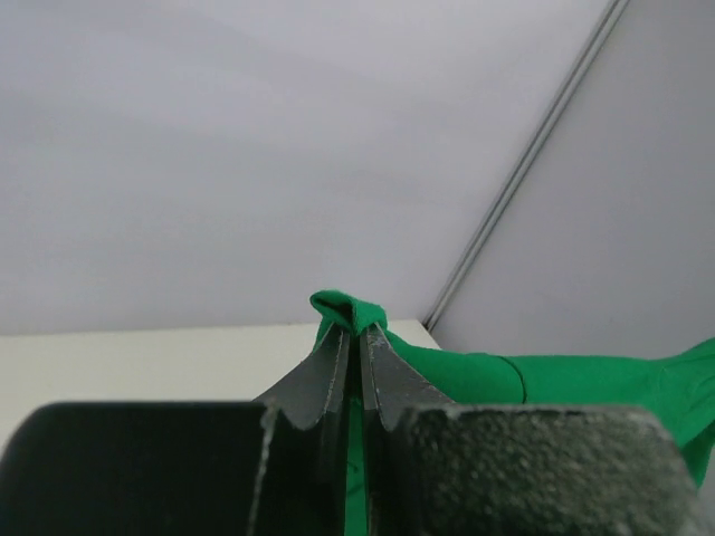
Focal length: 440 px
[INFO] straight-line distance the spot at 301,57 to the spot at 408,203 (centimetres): 39
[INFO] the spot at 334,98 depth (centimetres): 73
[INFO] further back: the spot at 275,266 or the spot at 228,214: spot at 275,266
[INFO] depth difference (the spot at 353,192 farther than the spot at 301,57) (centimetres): 21
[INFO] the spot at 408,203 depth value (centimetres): 95
